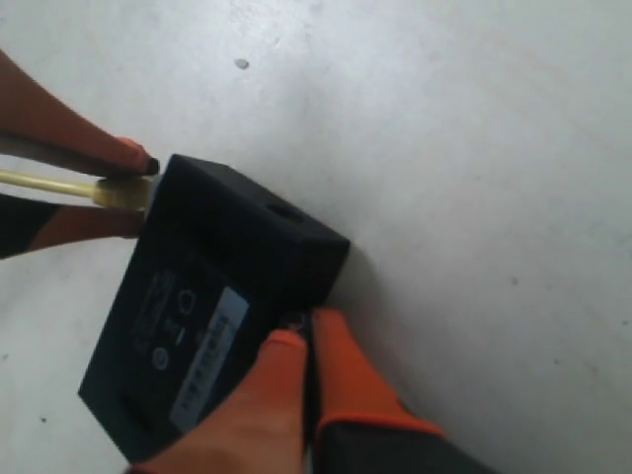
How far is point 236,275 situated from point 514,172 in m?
0.07

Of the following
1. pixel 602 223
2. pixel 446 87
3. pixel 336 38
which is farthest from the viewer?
pixel 336 38

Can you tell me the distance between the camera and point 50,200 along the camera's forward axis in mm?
219

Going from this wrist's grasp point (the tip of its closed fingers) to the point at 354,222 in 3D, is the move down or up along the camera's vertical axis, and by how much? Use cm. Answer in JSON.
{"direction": "up", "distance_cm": 3.0}

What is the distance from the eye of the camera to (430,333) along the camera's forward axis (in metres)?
0.12

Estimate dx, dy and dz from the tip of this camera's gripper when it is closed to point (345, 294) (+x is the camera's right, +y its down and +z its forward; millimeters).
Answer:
(9, -10, 14)

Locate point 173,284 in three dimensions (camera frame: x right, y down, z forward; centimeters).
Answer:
(-3.7, 1.8, 12.8)

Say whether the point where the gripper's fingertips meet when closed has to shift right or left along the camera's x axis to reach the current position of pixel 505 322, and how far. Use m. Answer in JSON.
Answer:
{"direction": "right", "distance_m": 0.044}

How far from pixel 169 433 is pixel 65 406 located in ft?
0.33

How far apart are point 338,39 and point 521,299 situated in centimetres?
8.8

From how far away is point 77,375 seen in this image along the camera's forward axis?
0.20 metres

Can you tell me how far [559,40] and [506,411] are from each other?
0.277 feet

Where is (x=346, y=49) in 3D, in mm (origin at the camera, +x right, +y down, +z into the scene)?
(9, -48, 142)

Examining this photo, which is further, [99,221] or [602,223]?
[99,221]

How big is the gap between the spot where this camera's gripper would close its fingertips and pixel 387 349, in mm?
20

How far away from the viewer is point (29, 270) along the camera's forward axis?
22.2cm

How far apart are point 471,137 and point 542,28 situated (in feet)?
0.10

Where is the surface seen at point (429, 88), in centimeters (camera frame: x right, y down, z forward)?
(3.0, -3.3, 12.7)

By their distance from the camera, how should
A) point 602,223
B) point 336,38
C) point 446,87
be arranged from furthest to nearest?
point 336,38 → point 446,87 → point 602,223

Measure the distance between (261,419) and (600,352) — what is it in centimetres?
7.3

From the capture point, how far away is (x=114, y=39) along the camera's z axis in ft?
0.68

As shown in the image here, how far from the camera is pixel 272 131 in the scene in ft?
0.51

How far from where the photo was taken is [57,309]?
0.679ft

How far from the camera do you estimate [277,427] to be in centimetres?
6.9

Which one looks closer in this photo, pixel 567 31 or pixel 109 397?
pixel 567 31

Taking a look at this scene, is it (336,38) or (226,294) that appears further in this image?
(336,38)

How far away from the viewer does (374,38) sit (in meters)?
0.14
